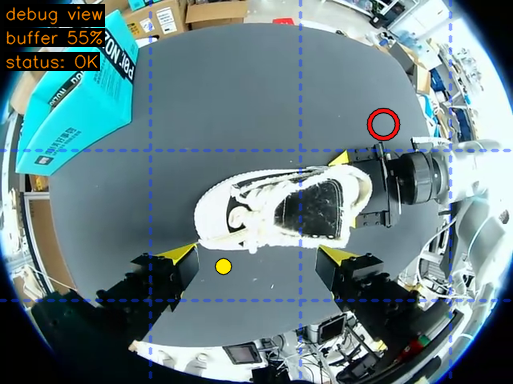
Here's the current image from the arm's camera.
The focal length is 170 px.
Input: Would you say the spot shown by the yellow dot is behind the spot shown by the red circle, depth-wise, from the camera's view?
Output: no
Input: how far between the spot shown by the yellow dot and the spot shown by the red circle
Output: around 17.2 inches
